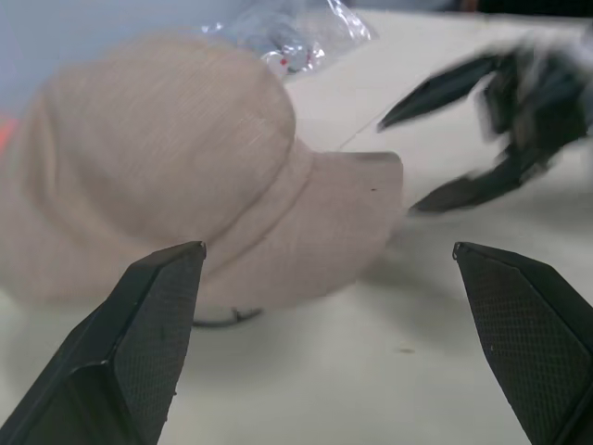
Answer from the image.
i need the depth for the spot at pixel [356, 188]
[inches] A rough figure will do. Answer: ~8 inches.
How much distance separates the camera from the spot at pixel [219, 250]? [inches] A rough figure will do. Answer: ~6 inches.
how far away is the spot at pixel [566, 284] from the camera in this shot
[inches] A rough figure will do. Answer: ~3 inches.
